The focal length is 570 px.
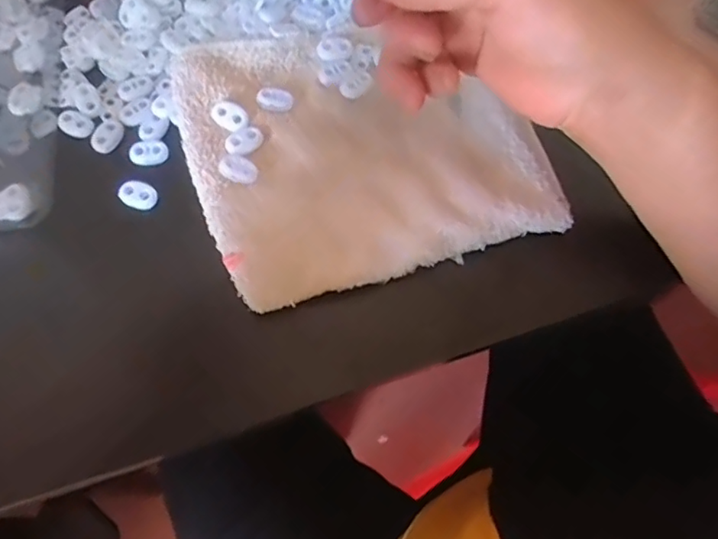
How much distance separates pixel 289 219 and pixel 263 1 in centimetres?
15.5

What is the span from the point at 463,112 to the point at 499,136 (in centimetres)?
2.7

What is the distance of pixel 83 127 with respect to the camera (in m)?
0.350

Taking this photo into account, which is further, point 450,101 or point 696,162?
point 450,101

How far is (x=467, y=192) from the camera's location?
0.309 m

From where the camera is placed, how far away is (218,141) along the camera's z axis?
1.089ft

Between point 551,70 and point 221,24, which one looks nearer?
point 551,70

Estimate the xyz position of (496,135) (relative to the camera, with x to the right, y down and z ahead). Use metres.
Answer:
(0.080, -0.078, 0.331)

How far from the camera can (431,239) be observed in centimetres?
30.6

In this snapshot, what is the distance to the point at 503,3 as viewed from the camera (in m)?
0.226

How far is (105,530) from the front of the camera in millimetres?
780

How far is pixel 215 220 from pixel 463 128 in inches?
6.01

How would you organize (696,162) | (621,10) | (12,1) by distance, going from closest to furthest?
(621,10) → (696,162) → (12,1)

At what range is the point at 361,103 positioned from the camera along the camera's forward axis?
13.56 inches

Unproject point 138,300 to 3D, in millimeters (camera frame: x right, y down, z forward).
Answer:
(-148, 21, 380)

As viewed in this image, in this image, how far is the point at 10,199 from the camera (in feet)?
1.076

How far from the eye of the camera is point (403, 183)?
0.319 metres

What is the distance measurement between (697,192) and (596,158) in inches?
1.84

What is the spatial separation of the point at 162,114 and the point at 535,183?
227 millimetres

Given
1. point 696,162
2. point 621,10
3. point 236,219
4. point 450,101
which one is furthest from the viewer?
point 450,101

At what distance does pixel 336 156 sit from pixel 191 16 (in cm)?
14.3

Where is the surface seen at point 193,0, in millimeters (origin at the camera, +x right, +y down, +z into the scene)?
(-109, -178, 372)

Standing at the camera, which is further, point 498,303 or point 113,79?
point 113,79
